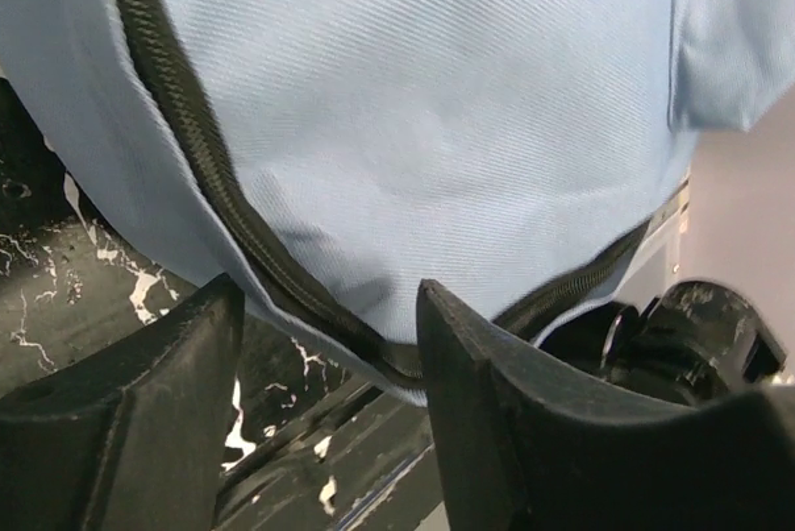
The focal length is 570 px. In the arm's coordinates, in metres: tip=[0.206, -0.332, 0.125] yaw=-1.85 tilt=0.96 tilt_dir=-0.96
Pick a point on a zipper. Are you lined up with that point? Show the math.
Zipper: pixel (302, 297)
Where the gripper would land if it went straight down: (326, 287)
Error right in the image ≈ -0.014 m
Error up in the image ≈ 0.003 m
Image right, in the arm's axes = (cos(yaw), sin(yaw)) = (cos(-1.85), sin(-1.85)) = (-0.276, -0.961)
Image up, in the arm's axes = (-sin(yaw), cos(yaw)) = (0.961, -0.276)
Move = error right * image right + error up * image up = -0.014 * (-0.276, -0.961) + 0.003 * (0.961, -0.276) = (0.007, 0.013) m
New position = tip + move = (0.206, -0.332) + (0.007, 0.013) = (0.213, -0.319) m
Length of the move = sqrt(0.007^2 + 0.013^2) = 0.015 m
Lined up (within 0.02 m)? 0.015 < 0.02, so yes
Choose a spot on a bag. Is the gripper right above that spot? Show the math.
Bag: pixel (363, 95)
Where the gripper would land if it went straight down: (326, 287)
Error right in the image ≈ 0.003 m
Error up in the image ≈ 0.049 m
Image right, in the arm's axes = (cos(yaw), sin(yaw)) = (cos(-1.85), sin(-1.85)) = (-0.276, -0.961)
Image up, in the arm's axes = (-sin(yaw), cos(yaw)) = (0.961, -0.276)
Move = error right * image right + error up * image up = 0.003 * (-0.276, -0.961) + 0.049 * (0.961, -0.276) = (0.046, -0.016) m
New position = tip + move = (0.206, -0.332) + (0.046, -0.016) = (0.252, -0.348) m
Length of the move = sqrt(0.046^2 + (-0.016)^2) = 0.049 m
Lined up (within 0.02 m)? 0.049 >= 0.02, so no
